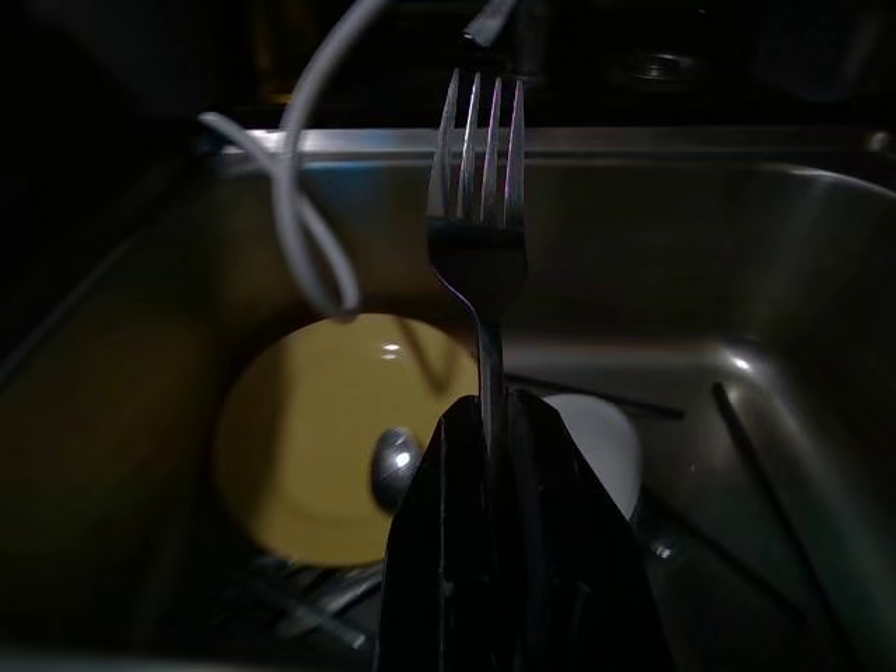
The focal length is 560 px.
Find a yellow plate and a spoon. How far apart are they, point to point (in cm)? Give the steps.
Yellow plate: at (329, 426), depth ≈ 43.3 cm
Spoon: at (392, 461), depth ≈ 40.4 cm
Offset in the image plane ≈ 5.5 cm
Depth offset = 43.3 - 40.4 = 2.9 cm
Straight-line distance = √(offset in the image plane² + depth offset²) = √(5.5² + 2.9²) = 6.2 cm
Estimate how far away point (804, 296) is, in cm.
41.8
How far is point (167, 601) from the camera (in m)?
0.351
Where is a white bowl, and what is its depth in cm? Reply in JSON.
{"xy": [602, 440], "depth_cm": 33.9}
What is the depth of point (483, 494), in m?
0.075
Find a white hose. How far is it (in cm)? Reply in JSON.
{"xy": [286, 191], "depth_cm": 30.8}
